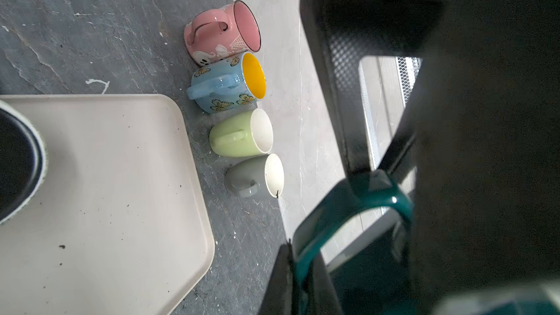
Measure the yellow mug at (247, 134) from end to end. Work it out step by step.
Real size ~ 12.1 cm
Endpoints: (210, 144), (272, 128)
Apparent size = sqrt((272 - 210)**2 + (144 - 128)**2) = 64 px
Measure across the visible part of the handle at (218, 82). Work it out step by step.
Real size ~ 8.3 cm
Endpoints: (187, 95), (238, 75)
Apparent size = sqrt((238 - 187)**2 + (95 - 75)**2) = 55 px
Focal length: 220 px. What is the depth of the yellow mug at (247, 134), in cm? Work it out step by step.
Distance = focal length * real size / apparent size = 220 * 12.1 / 64 = 41.6 cm
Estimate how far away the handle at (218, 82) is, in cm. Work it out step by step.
Distance = focal length * real size / apparent size = 220 * 8.3 / 55 = 33.2 cm
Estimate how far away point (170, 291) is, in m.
0.30
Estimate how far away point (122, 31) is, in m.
0.31
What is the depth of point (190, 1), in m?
0.45
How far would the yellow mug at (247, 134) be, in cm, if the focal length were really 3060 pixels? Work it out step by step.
Distance = focal length * real size / apparent size = 3060 * 12.1 / 64 = 578.5 cm
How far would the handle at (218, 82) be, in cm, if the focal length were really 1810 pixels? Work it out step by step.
Distance = focal length * real size / apparent size = 1810 * 8.3 / 55 = 273.1 cm
